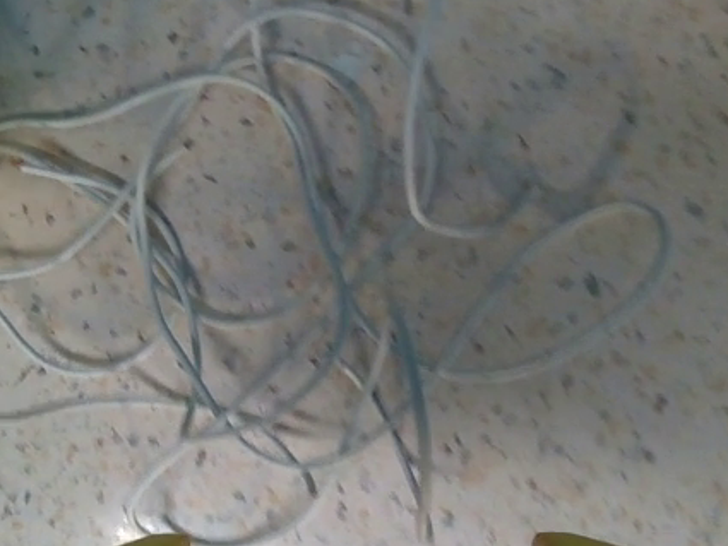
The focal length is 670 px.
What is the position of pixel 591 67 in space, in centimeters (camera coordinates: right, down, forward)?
(4.8, -4.4, 14.6)

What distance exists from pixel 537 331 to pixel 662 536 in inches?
2.06

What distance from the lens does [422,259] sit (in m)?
0.15

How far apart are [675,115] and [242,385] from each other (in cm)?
11.1

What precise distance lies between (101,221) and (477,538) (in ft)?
0.37

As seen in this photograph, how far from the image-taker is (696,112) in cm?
14.4

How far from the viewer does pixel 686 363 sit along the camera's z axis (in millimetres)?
143

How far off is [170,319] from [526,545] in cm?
9.6

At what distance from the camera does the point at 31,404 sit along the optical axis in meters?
0.16

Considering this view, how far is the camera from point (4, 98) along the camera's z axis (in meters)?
0.16

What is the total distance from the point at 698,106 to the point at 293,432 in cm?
11.2

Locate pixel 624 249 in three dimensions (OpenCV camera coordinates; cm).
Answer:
(5.6, -0.5, 14.5)

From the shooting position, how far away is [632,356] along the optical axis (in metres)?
0.14

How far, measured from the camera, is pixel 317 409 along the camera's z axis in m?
0.15

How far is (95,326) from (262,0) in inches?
3.32

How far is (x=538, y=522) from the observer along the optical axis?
0.14 m

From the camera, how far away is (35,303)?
0.16 meters

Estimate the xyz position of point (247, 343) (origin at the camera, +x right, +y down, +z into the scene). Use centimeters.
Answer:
(-2.7, 1.6, 15.3)
